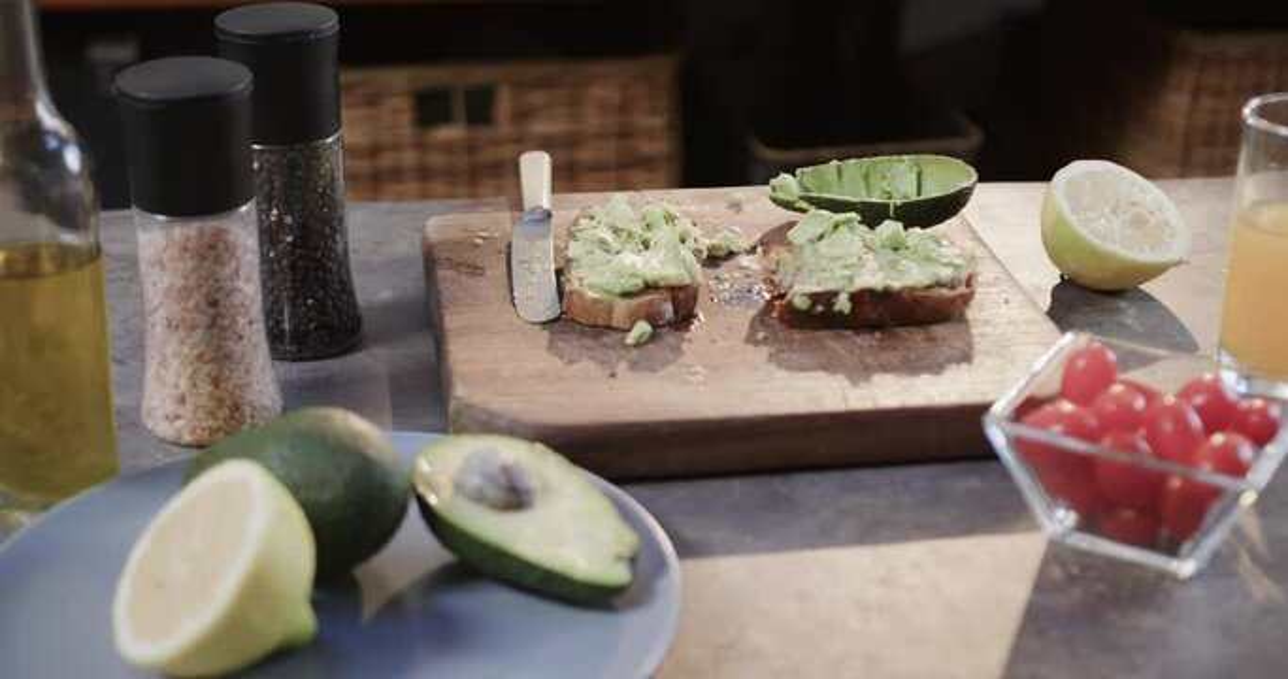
How long is the salt grinder at x=197, y=246, as best you can tell (m)? Reply in plain English.
0.19 meters, roughly.

I'm wondering whether the avocado half with skin at x=525, y=517 is less wide than 0.15 meters. Write 1 for yes and 0 for no.
1

Give me a length estimate for the avocado toast at x=864, y=274. (in m) Reply in plain English.
I'd say 0.11 meters.

How wide should I open the fingers to get around the salt grinder at x=197, y=246 (m)? Reply in plain English.
It's about 0.05 meters across.

